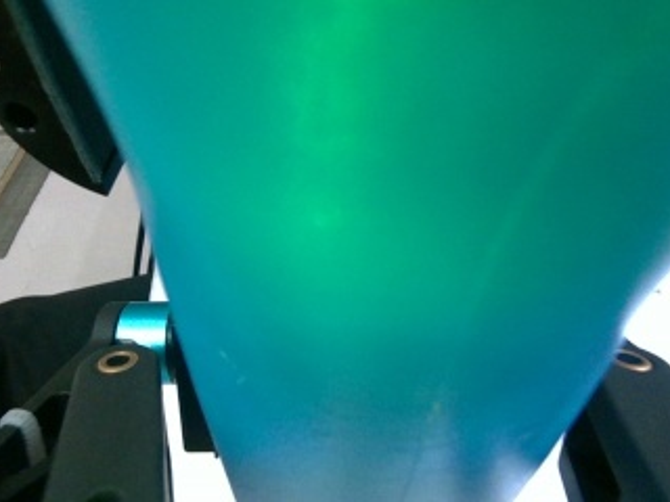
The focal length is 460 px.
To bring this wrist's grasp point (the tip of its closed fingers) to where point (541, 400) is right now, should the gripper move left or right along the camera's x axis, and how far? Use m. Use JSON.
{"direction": "right", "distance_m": 0.029}

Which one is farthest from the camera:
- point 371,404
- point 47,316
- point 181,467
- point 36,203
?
point 36,203

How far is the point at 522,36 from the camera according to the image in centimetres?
3.3

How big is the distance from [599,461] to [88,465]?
0.071 m

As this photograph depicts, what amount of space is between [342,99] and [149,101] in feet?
0.057

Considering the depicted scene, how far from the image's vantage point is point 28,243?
1152 millimetres

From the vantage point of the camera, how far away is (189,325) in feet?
0.195

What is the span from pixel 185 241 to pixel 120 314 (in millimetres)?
48

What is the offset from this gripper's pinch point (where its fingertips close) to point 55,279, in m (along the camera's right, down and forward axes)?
(-0.693, 0.064, 0.957)

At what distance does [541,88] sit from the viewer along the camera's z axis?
35 millimetres

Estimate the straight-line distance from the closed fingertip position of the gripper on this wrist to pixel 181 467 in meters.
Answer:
0.122

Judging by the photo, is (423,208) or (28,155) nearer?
(423,208)

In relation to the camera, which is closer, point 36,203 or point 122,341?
point 122,341

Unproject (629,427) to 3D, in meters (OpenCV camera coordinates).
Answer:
(0.039, 0.024, 0.065)

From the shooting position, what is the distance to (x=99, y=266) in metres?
1.099

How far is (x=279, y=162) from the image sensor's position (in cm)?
3.9

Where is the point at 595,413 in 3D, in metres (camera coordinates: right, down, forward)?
(0.039, 0.024, 0.071)

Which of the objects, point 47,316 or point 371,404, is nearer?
point 371,404

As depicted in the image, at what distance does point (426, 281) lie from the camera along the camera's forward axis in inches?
1.82

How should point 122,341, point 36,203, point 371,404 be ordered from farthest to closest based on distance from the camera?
point 36,203, point 122,341, point 371,404

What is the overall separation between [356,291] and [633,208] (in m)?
0.026

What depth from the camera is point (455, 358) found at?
53mm

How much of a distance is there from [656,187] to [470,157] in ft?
0.057

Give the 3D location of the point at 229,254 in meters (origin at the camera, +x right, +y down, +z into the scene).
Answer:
(-0.011, 0.000, 0.047)

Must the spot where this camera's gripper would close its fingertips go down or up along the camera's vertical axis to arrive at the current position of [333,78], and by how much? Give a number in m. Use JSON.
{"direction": "up", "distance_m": 0.019}

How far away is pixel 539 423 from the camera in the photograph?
0.067 m

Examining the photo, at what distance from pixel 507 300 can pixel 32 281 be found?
1277mm
